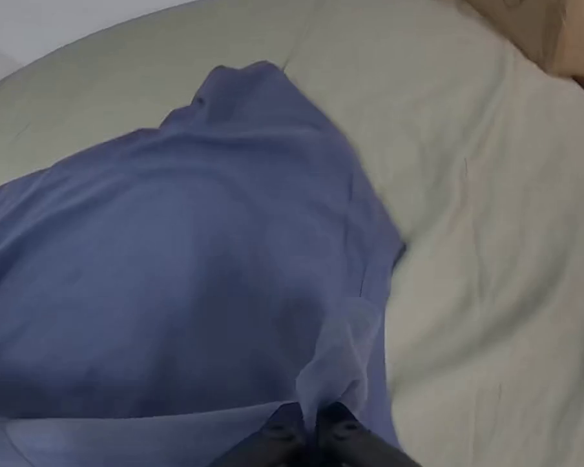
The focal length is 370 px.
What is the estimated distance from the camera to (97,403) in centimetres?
22.6

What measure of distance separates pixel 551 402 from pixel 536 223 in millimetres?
151

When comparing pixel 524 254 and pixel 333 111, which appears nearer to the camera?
pixel 524 254

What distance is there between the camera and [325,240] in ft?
0.924

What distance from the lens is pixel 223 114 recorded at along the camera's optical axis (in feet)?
1.271

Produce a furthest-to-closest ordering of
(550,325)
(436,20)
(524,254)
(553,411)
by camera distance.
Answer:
(436,20)
(524,254)
(550,325)
(553,411)

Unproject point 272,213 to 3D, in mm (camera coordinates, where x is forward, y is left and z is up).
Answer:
(305, 16, 17)

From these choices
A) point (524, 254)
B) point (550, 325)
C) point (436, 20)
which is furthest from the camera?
point (436, 20)

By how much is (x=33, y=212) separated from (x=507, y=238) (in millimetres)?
486

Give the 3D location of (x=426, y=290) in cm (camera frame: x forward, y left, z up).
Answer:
(24.7, -9.6, -4.0)

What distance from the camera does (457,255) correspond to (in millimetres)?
260

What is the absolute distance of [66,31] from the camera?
87.1cm

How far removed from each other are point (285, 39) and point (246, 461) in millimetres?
593

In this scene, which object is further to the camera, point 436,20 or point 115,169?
point 436,20

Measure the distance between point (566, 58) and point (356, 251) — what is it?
0.457 metres

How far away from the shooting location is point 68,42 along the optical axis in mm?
895

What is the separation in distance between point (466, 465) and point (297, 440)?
0.157 meters

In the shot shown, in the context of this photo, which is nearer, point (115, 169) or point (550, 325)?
point (550, 325)

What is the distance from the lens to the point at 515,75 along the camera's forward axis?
411mm

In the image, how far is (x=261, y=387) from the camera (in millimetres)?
219

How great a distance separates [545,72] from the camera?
421mm

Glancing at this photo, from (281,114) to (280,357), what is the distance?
0.255 metres

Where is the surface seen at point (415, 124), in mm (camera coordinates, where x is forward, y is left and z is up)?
(361, -127, 115)
